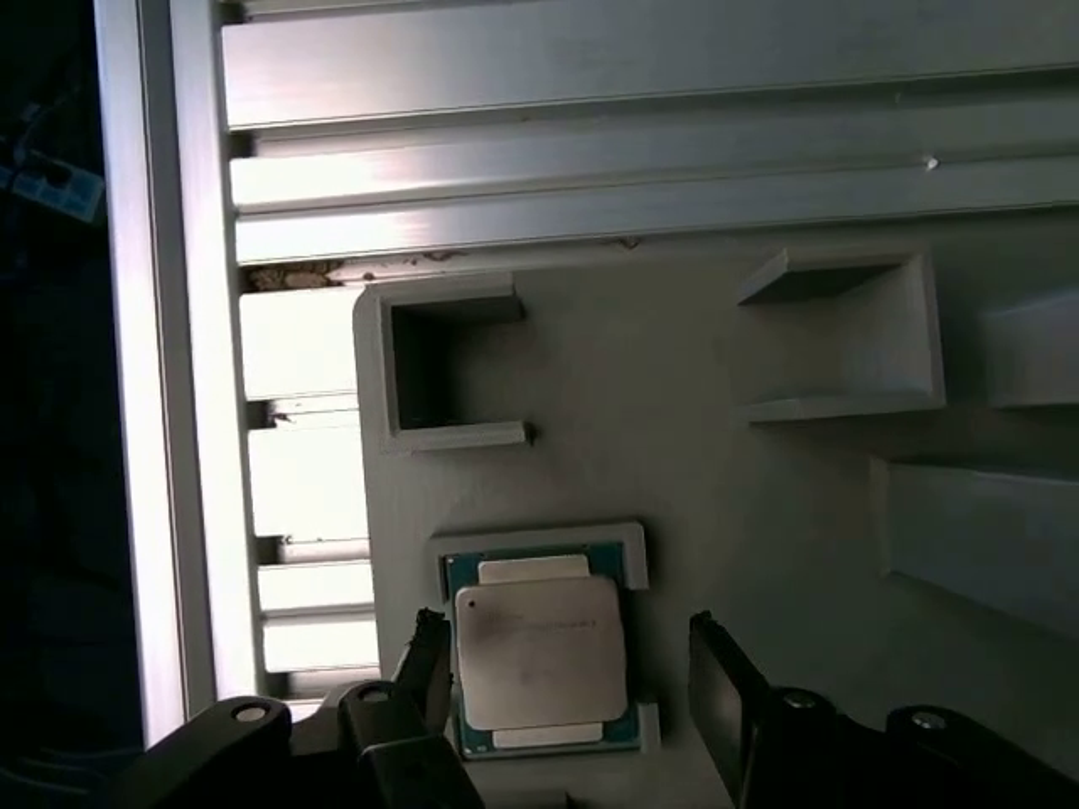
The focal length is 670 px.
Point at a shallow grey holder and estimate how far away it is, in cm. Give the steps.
Pixel: (837, 327)
Edges: (735, 339), (937, 323)
Span in pixels = sqrt((937 - 735)^2 + (339 - 323)^2) = 203 px
Physical span: about 5.1 cm
Distance = focal length * physical span / span in pixels = 670 * 5.1 / 203 = 16.8 cm
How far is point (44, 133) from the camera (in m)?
1.026
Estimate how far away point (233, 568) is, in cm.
19.4
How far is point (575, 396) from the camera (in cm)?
18.6
